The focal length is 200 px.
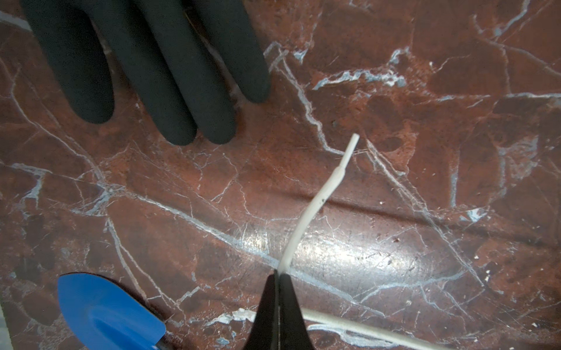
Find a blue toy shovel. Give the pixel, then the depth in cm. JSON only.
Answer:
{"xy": [103, 311], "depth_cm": 16.3}

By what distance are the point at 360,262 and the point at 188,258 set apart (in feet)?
0.43

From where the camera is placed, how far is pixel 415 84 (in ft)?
0.39

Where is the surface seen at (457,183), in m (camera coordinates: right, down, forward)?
(0.120, 0.006, 0.133)

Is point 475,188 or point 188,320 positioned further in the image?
point 188,320

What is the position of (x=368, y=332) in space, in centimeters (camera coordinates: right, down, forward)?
(7.5, 12.4, 16.4)

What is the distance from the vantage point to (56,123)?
13.4cm

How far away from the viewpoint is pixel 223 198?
14.2 centimetres

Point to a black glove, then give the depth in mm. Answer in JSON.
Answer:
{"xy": [145, 61], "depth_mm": 101}

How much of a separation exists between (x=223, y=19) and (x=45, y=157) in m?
0.16

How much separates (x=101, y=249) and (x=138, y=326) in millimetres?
68

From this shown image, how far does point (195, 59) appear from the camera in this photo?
101 millimetres

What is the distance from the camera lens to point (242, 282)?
6.21 inches

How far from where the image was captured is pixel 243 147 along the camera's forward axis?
0.13 metres

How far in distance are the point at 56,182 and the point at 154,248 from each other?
3.27 inches

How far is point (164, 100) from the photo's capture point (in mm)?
106

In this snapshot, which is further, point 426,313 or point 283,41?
point 426,313

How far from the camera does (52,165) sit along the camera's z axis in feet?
0.46

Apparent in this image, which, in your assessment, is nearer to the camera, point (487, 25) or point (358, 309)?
point (487, 25)
